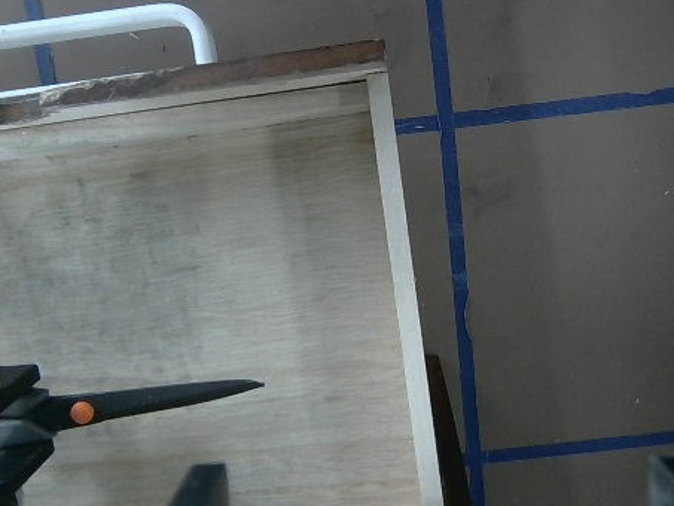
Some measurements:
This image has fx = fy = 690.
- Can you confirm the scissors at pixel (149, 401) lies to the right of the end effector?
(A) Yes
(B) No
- (B) No
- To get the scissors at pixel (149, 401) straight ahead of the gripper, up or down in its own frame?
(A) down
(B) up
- (A) down
